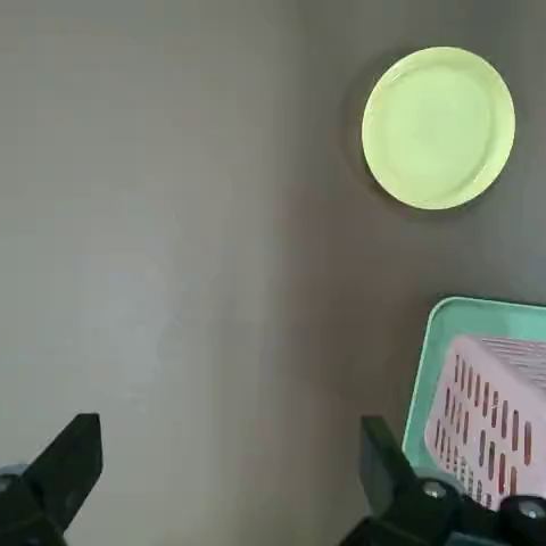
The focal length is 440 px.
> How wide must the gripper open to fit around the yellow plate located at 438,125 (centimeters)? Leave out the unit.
18.8
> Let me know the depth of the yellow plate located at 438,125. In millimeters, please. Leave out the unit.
534
